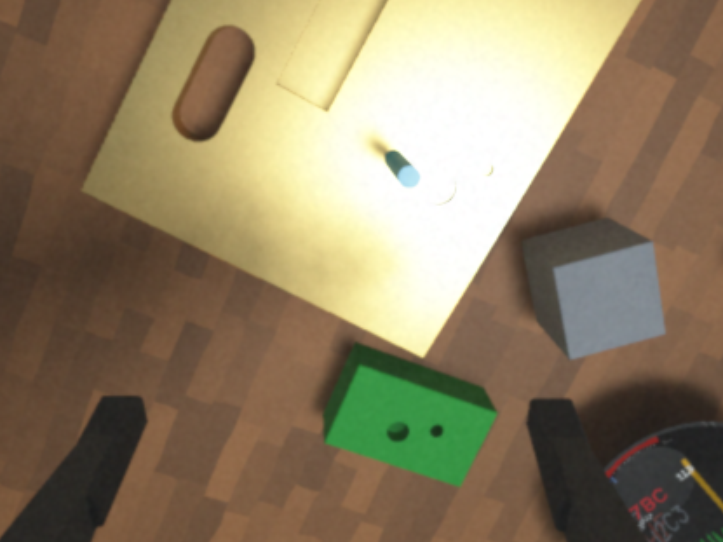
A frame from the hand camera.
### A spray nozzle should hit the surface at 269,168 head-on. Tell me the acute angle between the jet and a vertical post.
0°.

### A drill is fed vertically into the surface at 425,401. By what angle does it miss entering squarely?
0°.

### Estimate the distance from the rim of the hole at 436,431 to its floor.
7 mm.

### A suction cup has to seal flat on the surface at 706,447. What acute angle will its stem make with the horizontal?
46°.

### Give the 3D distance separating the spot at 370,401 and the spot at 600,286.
102 mm.

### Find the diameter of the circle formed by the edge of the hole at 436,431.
6 mm.

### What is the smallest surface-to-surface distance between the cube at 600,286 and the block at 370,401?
38 mm.

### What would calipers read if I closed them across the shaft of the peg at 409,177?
8 mm.

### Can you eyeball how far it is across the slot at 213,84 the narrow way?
18 mm.

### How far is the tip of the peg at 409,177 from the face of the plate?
40 mm.

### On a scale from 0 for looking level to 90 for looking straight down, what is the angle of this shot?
71°.

